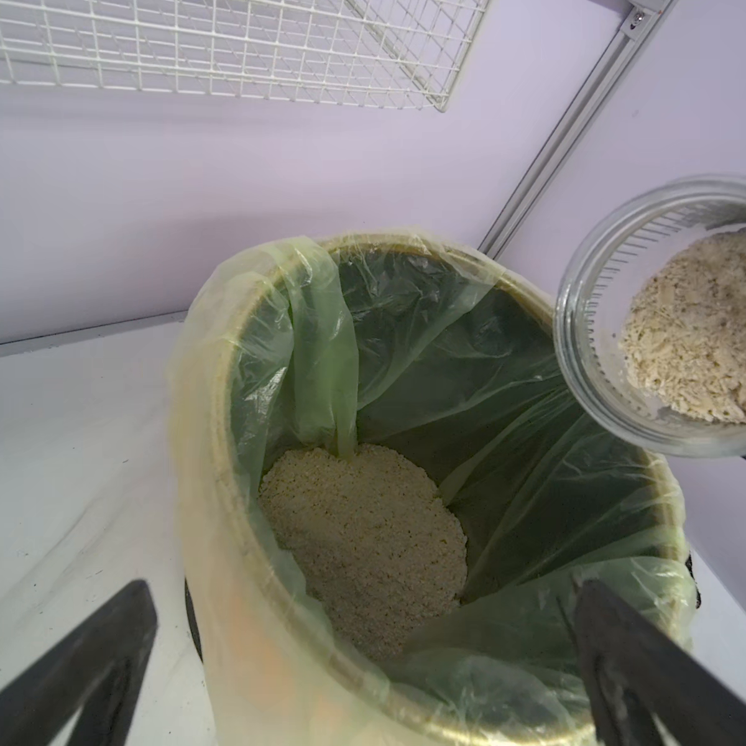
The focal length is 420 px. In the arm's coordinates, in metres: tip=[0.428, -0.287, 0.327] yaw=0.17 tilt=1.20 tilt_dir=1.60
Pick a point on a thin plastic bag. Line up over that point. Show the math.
Thin plastic bag: pixel (350, 340)
Going straight down, the gripper lands at: (329, 636)
Gap right in the picture: about 0.015 m
Gap up in the picture: about 0.156 m
Picture right, in the arm's axes = (cos(yaw), sin(yaw)) = (cos(0.17), sin(0.17)) = (0.986, 0.169)
Picture up, in the arm's axes = (-sin(yaw), cos(yaw)) = (-0.169, 0.986)
Move = gap right * picture right + gap up * picture up = 0.015 * (0.986, 0.169) + 0.156 * (-0.169, 0.986) = (-0.012, 0.156) m
Goal = tip + move = (0.428, -0.287) + (-0.012, 0.156) = (0.416, -0.131) m
Length of the move = sqrt((-0.012)^2 + 0.156^2) = 0.156 m
Lined up to begin with (within 0.02 m)? 0.156 >= 0.02, so no
